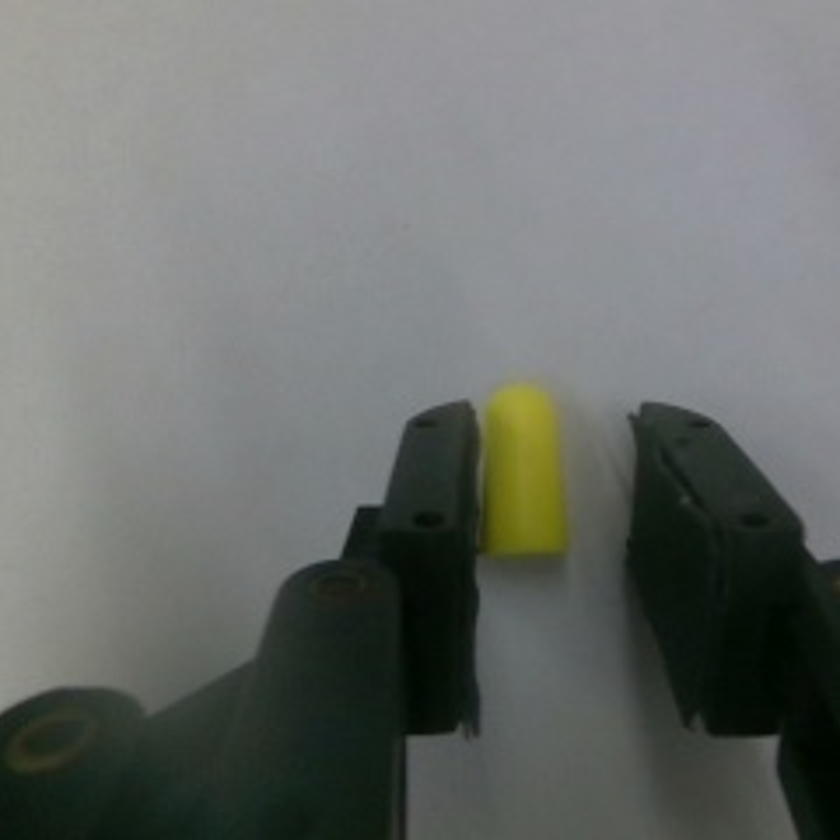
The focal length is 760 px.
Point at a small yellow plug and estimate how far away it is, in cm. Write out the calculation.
Pixel: (519, 474)
Edges: (526, 383), (526, 554)
Apparent size = 554 − 383 = 171 px
Real size ≈ 2.3 cm
Depth = focal length × real size ÷ apparent size = 760 × 2.3 ÷ 171 = 10.2 cm
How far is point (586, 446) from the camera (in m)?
0.12
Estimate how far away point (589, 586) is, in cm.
11.2
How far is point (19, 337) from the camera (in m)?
0.13
